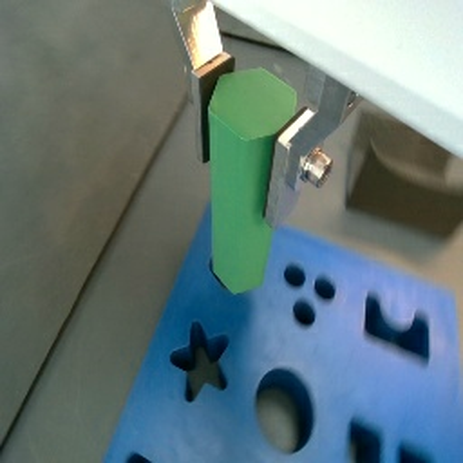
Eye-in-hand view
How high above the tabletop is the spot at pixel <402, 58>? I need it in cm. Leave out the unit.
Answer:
23.4
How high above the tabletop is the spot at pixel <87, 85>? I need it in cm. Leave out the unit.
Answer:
8.4
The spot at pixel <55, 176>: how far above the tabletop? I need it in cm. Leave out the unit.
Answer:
6.6
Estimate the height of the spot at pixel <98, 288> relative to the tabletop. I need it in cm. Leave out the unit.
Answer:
0.0
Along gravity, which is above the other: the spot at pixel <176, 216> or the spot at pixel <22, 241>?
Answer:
spot at pixel <22, 241>
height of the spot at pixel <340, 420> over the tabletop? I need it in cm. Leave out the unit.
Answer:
4.9
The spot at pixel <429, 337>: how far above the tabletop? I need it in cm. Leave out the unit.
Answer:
4.8
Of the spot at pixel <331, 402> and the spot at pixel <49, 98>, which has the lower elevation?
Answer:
spot at pixel <331, 402>
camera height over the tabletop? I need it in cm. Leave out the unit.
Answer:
26.8
